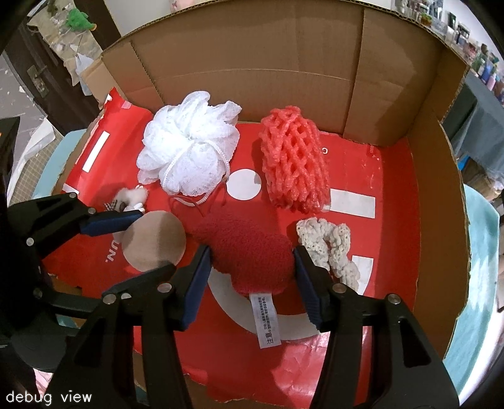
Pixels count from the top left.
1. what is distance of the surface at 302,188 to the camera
118 mm.
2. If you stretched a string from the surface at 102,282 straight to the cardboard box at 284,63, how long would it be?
273 mm.
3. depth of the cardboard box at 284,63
127 mm.
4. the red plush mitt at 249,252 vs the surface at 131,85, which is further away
The surface at 131,85.
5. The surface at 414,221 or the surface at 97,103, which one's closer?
The surface at 414,221.
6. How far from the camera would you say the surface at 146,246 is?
146 mm.
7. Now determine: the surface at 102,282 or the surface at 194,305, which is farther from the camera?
The surface at 102,282.
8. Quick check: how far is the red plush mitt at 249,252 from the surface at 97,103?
254 mm.
